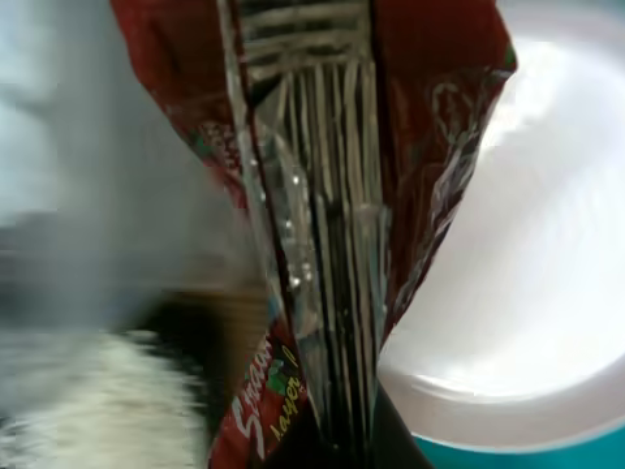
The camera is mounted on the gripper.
red sauce packet pixel: (322, 196)
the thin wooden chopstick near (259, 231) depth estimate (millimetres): no thin wooden chopstick in this image
